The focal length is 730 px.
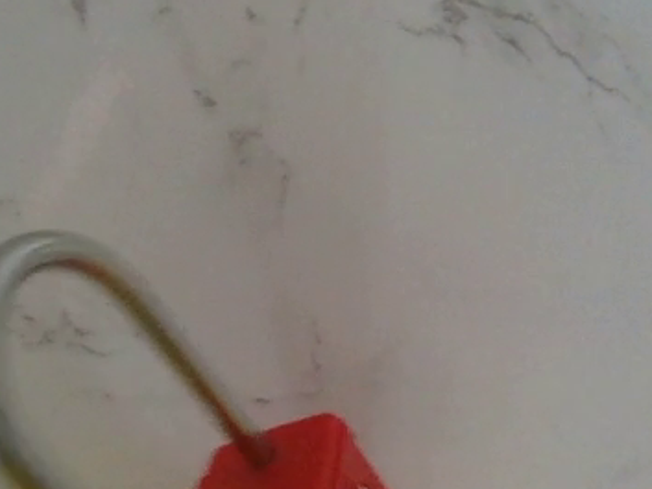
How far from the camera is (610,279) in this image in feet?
0.477

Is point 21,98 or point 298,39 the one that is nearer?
point 21,98

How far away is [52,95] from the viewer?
0.102m

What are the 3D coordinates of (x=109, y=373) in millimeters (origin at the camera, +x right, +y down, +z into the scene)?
(-31, 18, 101)

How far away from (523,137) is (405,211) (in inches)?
1.19

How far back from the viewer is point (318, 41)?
12.2 cm

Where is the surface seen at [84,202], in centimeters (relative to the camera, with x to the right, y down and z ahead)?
(-3.4, -0.6, 10.2)

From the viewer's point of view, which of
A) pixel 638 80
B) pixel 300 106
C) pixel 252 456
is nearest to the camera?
pixel 252 456

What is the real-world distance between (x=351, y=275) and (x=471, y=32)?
5.1 cm

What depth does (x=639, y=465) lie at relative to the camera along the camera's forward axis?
0.474ft

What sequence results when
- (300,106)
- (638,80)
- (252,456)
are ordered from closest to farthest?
(252,456) → (300,106) → (638,80)

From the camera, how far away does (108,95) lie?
105 millimetres

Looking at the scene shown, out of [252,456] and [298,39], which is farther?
[298,39]

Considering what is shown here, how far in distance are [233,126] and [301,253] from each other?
22 millimetres

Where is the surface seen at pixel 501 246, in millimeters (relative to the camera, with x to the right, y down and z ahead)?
(32, 1, 134)

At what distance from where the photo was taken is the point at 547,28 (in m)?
0.144

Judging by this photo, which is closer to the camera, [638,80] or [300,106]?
[300,106]

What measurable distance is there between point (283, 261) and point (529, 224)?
1.98 inches

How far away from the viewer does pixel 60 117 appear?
10.2 cm

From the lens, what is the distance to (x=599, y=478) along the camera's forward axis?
0.457ft

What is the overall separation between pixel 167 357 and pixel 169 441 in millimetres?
13

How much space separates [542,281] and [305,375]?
0.051 m

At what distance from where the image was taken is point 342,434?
0.094 m
